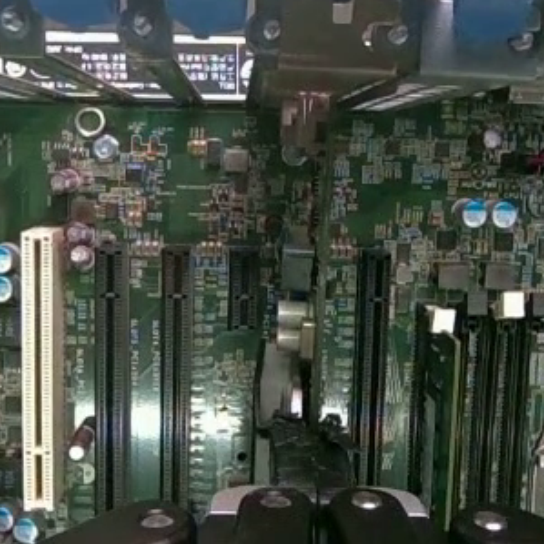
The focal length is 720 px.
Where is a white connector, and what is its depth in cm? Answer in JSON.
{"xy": [42, 244], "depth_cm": 21.1}
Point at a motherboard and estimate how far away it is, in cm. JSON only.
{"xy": [532, 321], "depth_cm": 22.0}
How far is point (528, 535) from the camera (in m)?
0.095
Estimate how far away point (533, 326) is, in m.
0.223
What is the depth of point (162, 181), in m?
0.223
